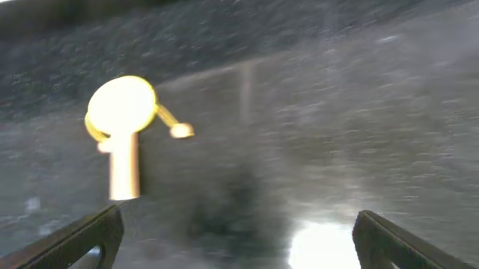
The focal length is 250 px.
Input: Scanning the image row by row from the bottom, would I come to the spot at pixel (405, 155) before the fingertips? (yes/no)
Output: No.
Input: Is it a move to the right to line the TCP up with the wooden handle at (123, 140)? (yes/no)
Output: No.
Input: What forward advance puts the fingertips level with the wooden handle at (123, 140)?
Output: 89 millimetres.
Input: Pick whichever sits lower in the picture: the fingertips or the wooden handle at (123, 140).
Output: The fingertips.
